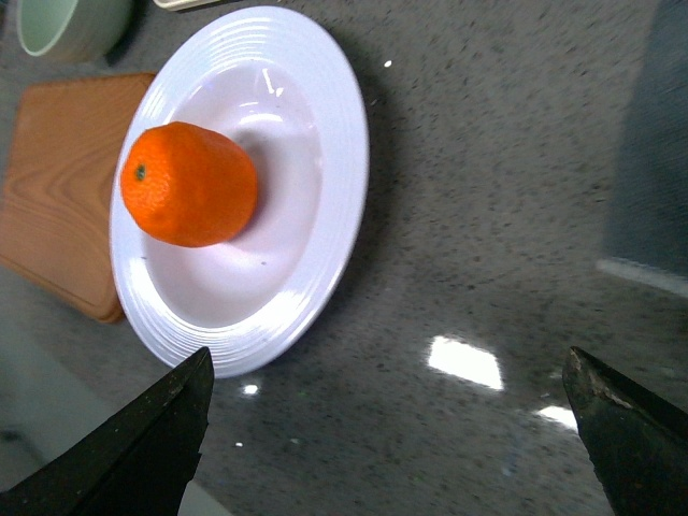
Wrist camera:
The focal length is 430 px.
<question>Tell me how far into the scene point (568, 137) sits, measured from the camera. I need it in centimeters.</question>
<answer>18.6 centimeters</answer>
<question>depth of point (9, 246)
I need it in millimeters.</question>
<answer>498 millimeters</answer>
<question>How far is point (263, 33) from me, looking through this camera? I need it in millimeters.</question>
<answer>258 millimeters</answer>
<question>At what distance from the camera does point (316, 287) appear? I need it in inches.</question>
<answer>8.3 inches</answer>
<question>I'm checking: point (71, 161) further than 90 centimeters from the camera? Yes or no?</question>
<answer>No</answer>
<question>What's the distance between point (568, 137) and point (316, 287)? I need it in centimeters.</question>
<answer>13.3 centimeters</answer>
